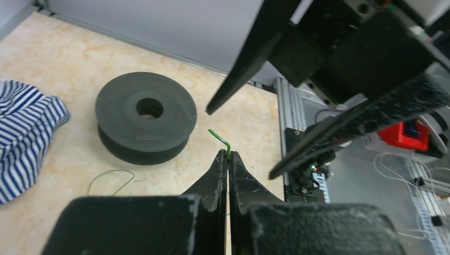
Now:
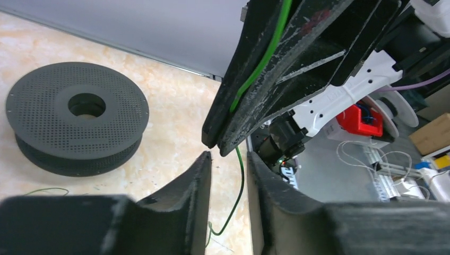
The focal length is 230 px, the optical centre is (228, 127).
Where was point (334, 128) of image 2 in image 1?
[372, 139]
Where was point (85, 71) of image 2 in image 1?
[149, 79]
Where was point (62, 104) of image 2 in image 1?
[132, 106]
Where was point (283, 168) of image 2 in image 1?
[314, 173]
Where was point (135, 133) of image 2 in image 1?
[184, 133]
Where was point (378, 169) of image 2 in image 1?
[420, 184]
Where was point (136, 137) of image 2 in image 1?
[185, 137]
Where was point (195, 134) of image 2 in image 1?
[234, 136]
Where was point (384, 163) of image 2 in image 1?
[428, 179]
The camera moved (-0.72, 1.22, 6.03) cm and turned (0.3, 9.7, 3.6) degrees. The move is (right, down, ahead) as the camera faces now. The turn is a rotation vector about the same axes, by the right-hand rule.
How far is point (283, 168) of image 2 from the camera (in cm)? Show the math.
In image 1: (314, 173)
Lens distortion: small
With the camera's turn undone = (314, 173) rotated by (-0.3, -9.7, -3.6) degrees = (275, 168)
Parallax in x = 275 - 283 = -8 px, too small to triangulate
Depth ~ 59.3 cm
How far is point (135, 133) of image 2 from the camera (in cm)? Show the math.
In image 1: (184, 133)
Lens distortion: small
With the camera's turn undone = (184, 133) rotated by (-0.3, -9.7, -3.6) degrees = (142, 139)
Parallax in x = 142 - 135 = 7 px, too small to triangulate
Depth ~ 38.9 cm
